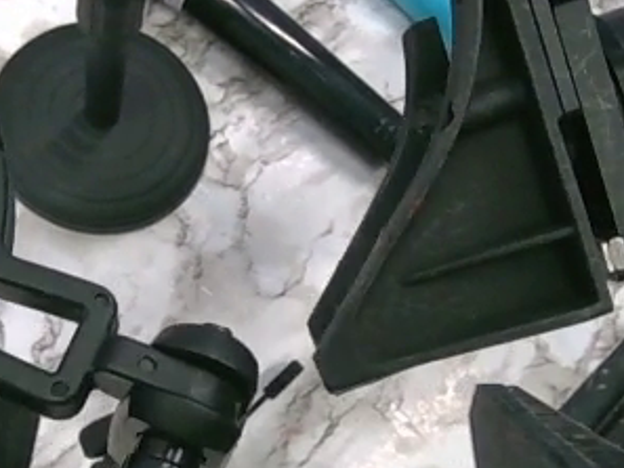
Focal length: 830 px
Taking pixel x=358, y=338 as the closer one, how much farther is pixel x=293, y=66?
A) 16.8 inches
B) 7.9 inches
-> B
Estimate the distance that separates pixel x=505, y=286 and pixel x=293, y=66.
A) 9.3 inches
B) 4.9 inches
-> A
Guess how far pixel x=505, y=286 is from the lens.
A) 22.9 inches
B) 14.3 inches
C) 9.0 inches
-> C
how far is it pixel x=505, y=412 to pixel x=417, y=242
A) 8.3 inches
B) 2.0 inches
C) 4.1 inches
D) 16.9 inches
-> C
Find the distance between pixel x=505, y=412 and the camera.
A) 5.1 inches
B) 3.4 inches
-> A
